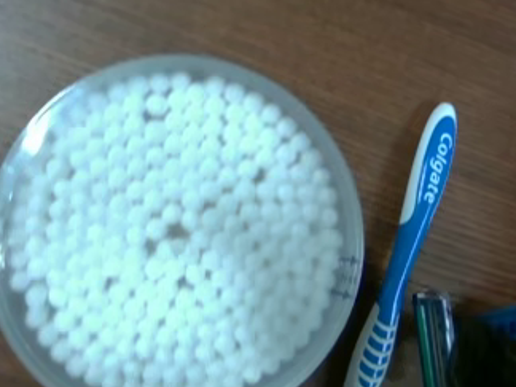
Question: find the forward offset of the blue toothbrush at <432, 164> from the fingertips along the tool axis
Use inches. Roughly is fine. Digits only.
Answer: 4

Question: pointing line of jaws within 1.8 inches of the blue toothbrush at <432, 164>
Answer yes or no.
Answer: No

